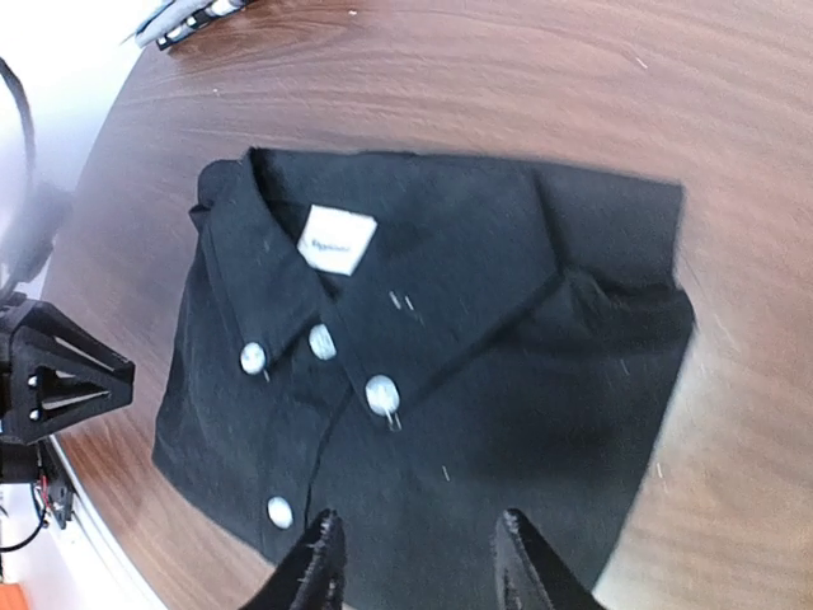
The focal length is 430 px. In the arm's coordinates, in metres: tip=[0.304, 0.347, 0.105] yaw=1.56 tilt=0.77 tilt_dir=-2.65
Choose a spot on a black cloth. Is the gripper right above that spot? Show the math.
Black cloth: pixel (531, 355)
Going straight down, the gripper lands at: (489, 488)
Error right in the picture: about 0.016 m
Error up in the picture: about 0.048 m
Picture right, in the arm's axes = (cos(yaw), sin(yaw)) = (cos(1.56), sin(1.56)) = (0.011, 1.000)
Picture up, in the arm's axes = (-sin(yaw), cos(yaw)) = (-1.000, 0.011)
Move = error right * picture right + error up * picture up = 0.016 * (0.011, 1.000) + 0.048 * (-1.000, 0.011) = (-0.048, 0.017) m
New position = tip + move = (0.304, 0.347) + (-0.048, 0.017) = (0.256, 0.364) m
Distance to move = sqrt((-0.048)^2 + 0.017^2) = 0.051 m
Lined up (within 0.02 m)? 0.051 >= 0.02, so no
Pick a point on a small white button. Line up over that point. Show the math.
Small white button: pixel (320, 339)
Going straight down, the gripper lands at: (489, 488)
Error right in the picture: about -0.065 m
Error up in the picture: about 0.058 m
Picture right, in the arm's axes = (cos(yaw), sin(yaw)) = (cos(1.56), sin(1.56)) = (0.011, 1.000)
Picture up, in the arm's axes = (-sin(yaw), cos(yaw)) = (-1.000, 0.011)
Move = error right * picture right + error up * picture up = -0.065 * (0.011, 1.000) + 0.058 * (-1.000, 0.011) = (-0.059, -0.064) m
New position = tip + move = (0.304, 0.347) + (-0.059, -0.064) = (0.245, 0.283) m
Distance to move = sqrt((-0.059)^2 + (-0.064)^2) = 0.087 m
Lined up to begin with (within 0.02 m)? 0.087 >= 0.02, so no
